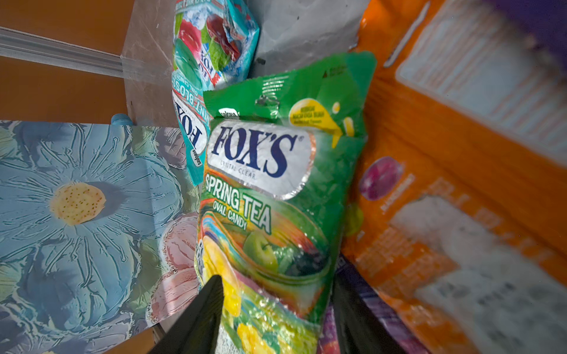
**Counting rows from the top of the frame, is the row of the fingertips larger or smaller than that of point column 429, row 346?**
Smaller.

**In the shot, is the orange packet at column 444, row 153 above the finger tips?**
Yes.

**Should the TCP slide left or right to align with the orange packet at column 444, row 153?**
Right.

